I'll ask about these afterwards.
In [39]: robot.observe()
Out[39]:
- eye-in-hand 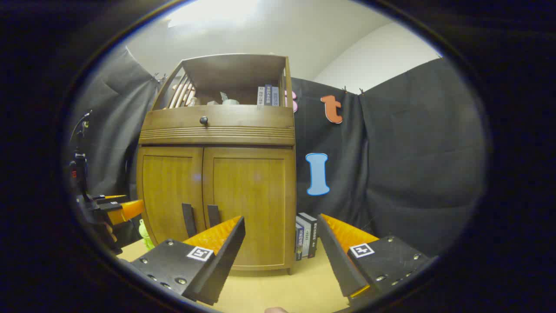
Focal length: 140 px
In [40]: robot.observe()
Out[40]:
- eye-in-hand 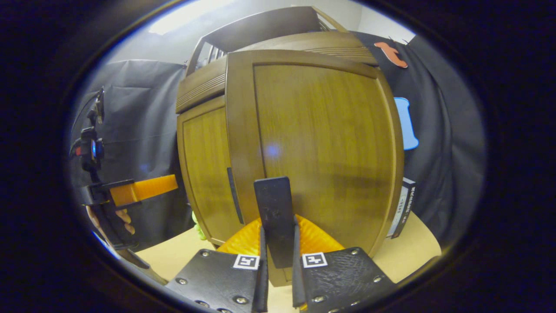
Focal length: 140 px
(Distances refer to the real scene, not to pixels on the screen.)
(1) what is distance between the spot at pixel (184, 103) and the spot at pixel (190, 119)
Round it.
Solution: Roughly 6cm in a straight line.
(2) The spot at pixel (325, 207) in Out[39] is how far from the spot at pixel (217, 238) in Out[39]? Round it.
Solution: 87cm or so.
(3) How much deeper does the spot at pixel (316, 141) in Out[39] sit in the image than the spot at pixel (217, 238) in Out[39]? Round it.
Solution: It's 81cm deeper.
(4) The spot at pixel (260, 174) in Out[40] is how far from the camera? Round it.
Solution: About 16cm from the camera.
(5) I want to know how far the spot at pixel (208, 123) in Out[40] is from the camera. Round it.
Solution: I'd say 29cm.
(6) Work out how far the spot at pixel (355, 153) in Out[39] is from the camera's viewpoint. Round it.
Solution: The spot at pixel (355, 153) in Out[39] sits about 92cm away.
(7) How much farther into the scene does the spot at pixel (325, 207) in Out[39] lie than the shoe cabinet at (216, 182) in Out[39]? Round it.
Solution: 47cm, approximately.
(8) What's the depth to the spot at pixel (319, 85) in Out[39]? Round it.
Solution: I'd estimate 102cm.
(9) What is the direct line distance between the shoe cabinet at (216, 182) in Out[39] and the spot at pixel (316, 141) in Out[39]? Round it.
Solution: Approximately 72cm.
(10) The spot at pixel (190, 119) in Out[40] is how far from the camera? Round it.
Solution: Its depth is about 31cm.
